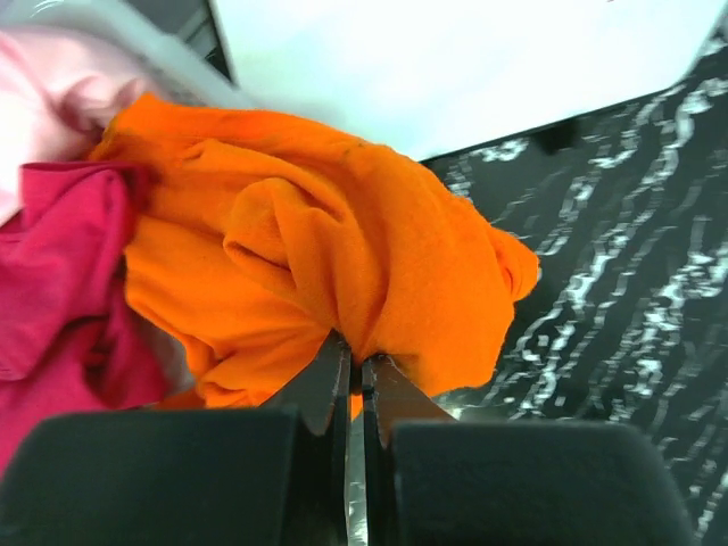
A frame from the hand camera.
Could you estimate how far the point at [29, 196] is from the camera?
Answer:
About 22.5 cm from the camera.
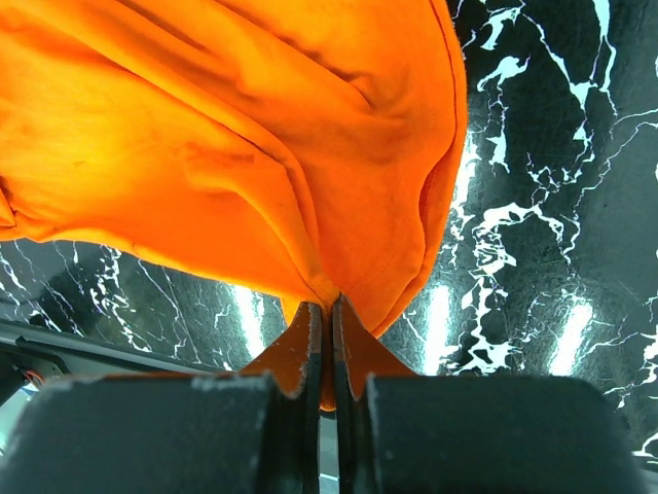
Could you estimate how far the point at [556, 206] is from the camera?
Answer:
About 21.6 cm from the camera.
